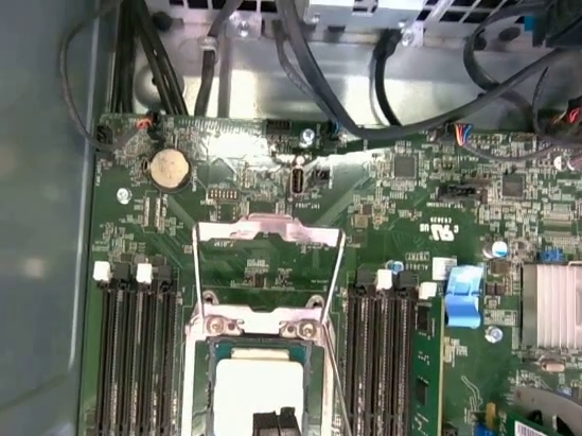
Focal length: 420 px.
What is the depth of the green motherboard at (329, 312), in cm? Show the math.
True size ~ 22.8 cm
Endpoints: (86, 307), (546, 317)
Size in the image = sqrt((546 - 86)**2 + (317 - 307)**2) = 460 px
Depth = focal length * true size / size in the image = 420 * 22.8 / 460 = 20.8 cm
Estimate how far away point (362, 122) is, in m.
0.24
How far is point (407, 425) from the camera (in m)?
0.21
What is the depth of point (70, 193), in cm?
19.9
